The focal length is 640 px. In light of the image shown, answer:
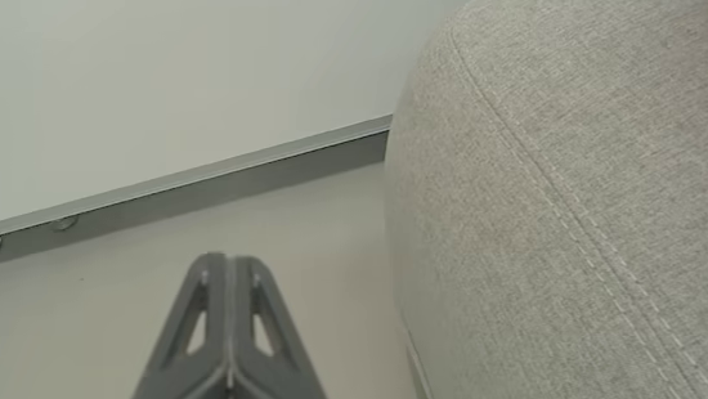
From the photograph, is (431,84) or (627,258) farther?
(431,84)

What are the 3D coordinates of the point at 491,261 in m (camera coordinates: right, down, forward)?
(0.055, 0.026, 0.283)

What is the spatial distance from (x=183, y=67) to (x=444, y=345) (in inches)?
16.12

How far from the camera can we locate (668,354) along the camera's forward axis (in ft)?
0.701

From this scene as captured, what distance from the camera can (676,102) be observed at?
0.263m

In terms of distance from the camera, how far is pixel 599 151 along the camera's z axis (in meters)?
0.265

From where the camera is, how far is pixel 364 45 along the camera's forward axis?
0.663 metres

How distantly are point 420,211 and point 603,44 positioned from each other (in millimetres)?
112

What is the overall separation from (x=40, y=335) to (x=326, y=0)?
467mm

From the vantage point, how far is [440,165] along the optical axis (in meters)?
0.331

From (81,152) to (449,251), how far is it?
0.479 meters

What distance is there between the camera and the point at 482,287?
28.7 cm

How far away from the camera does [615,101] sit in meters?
0.275

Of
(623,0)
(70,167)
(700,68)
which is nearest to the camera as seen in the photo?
(700,68)

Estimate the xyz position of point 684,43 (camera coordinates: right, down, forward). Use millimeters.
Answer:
(126, -61, 282)

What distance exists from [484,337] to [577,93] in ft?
0.354

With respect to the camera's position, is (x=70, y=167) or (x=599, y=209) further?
(x=70, y=167)

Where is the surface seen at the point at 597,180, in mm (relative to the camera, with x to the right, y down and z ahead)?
(87, -6, 258)

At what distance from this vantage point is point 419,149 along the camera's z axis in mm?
356

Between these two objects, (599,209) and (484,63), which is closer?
(599,209)

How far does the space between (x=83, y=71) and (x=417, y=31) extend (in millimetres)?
336

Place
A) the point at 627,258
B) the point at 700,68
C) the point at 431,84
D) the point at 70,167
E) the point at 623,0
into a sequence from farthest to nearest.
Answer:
the point at 70,167, the point at 431,84, the point at 623,0, the point at 700,68, the point at 627,258

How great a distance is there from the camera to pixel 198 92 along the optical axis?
2.107ft
